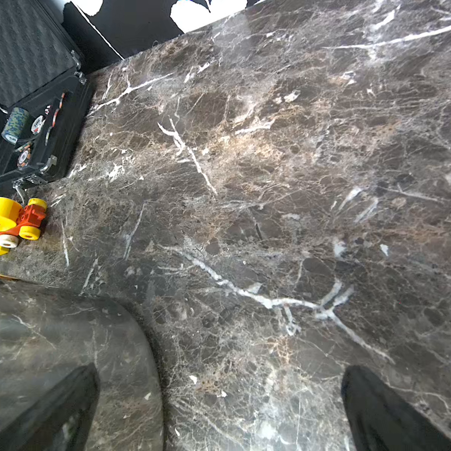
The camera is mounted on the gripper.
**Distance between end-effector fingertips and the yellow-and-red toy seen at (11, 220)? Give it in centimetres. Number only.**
44.4

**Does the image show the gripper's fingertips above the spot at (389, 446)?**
yes

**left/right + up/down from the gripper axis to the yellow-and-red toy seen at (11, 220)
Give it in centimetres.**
left: 32.4 / down: 7.3

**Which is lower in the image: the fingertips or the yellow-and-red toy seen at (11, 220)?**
the fingertips

